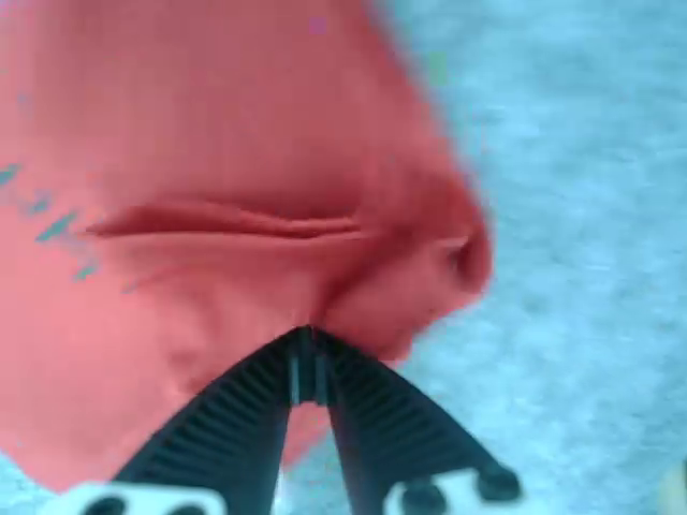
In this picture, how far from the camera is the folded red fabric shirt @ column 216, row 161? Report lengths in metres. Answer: The camera is 0.133 metres from the folded red fabric shirt @ column 216, row 161.
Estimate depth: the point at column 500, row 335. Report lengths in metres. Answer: Somewhere near 0.166 metres.
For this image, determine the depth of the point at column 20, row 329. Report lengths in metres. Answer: 0.152 metres or so.
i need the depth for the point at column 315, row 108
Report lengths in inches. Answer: 5.0 inches or so.
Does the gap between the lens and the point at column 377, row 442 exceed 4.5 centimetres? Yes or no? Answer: Yes.
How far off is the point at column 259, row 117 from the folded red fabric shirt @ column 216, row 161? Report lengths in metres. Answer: The distance is about 0.017 metres.
